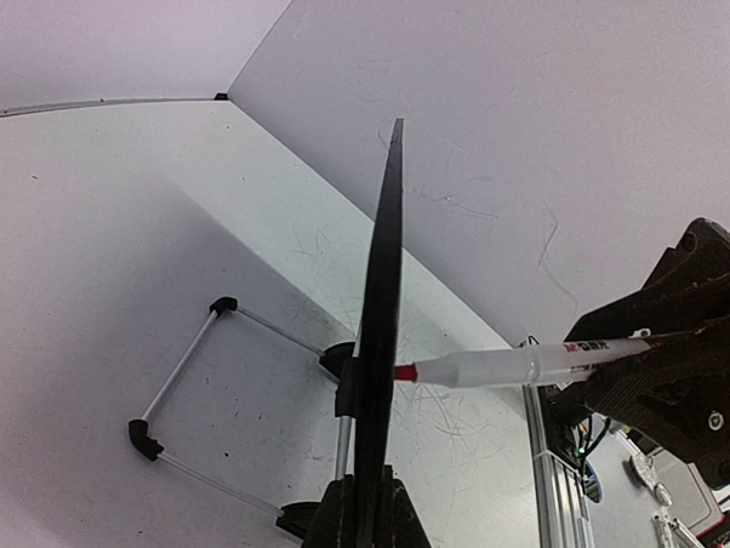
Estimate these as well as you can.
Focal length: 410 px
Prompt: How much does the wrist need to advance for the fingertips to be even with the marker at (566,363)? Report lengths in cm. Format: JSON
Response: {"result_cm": 1.1}

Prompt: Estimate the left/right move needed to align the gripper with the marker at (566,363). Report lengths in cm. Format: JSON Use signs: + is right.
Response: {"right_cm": 4.7}

